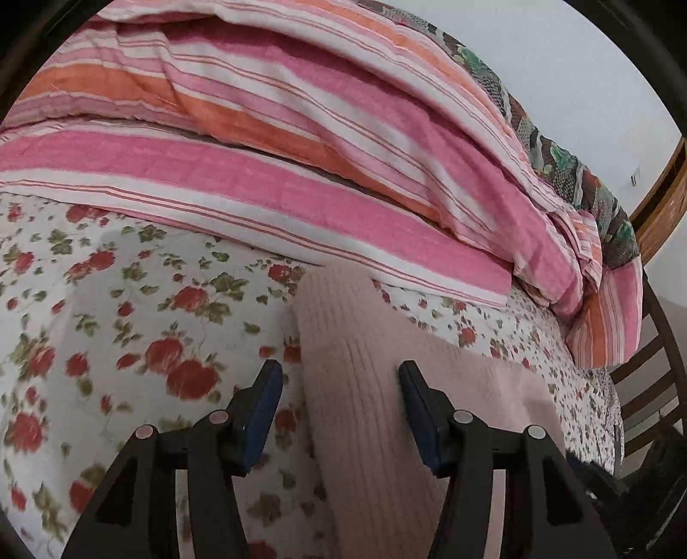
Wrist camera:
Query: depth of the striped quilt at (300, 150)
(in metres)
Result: 0.210 metres.
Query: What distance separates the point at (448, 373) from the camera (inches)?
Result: 6.0 inches.
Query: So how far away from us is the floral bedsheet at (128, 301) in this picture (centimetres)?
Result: 11.1 centimetres.
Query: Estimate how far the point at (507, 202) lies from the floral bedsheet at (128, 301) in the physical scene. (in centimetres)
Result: 36.1 centimetres.
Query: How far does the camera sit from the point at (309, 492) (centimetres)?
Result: 10.0 centimetres.
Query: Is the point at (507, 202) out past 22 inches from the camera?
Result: No.
